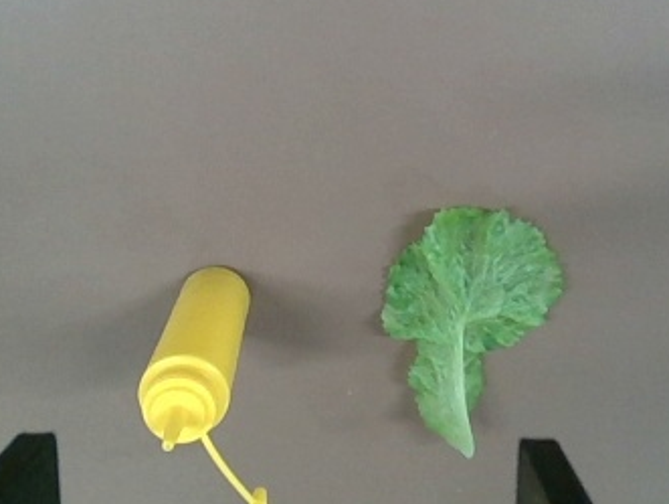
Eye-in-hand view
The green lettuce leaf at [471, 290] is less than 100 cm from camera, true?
yes
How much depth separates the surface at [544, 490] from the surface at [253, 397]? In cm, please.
roughly 44 cm
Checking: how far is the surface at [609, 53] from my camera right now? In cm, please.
roughly 49 cm
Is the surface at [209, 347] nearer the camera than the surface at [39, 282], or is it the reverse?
the surface at [209, 347]
